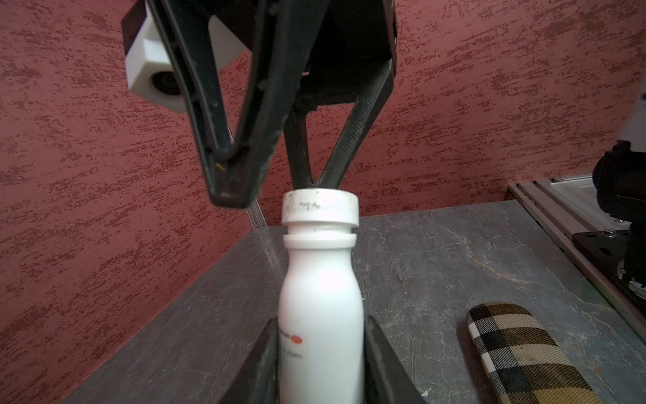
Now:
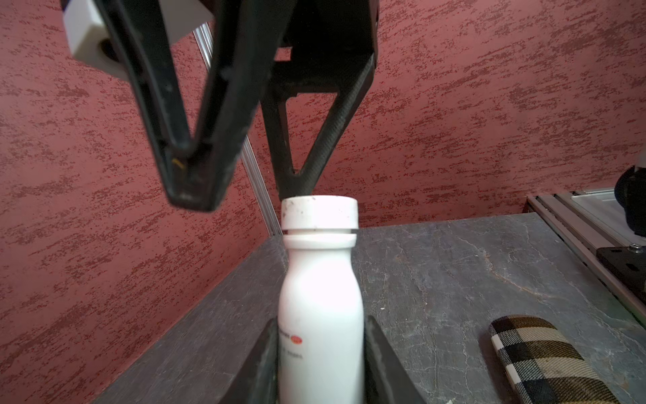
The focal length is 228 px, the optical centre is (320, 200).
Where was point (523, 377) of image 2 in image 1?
[498, 366]
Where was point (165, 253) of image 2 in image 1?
[137, 247]
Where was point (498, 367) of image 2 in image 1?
[474, 356]
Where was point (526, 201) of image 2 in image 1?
[507, 189]
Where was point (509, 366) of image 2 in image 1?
[484, 354]
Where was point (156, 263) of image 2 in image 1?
[128, 258]
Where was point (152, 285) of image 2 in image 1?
[124, 282]
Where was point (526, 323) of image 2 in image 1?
[502, 310]
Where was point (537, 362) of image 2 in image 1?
[512, 349]
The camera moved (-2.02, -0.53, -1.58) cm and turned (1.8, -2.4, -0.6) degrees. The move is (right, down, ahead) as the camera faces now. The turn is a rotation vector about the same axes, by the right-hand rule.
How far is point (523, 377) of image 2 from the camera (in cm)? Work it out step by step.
Match in image 1: (498, 366)
Lens distortion: small, but non-square pixels can throw off triangulation
Estimated depth: about 20.1 cm
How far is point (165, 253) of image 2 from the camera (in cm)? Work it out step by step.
Match in image 1: (137, 247)
Lens distortion: small
Without the rotation = (137, 247) rotated by (-1.8, 2.4, 0.6) degrees = (151, 251)
Parallax in x = 151 - 165 = -14 px
Pixels from centre = 151 - 320 = -169 px
Depth = (focal length * move right - pixels from centre * move ahead) / parallax = (228 * (-2.02) - (-169) * (-1.58)) / (-14) = (-460.56 - 267.02) / (-14) = -727.58 / (-14) = 52.0 cm
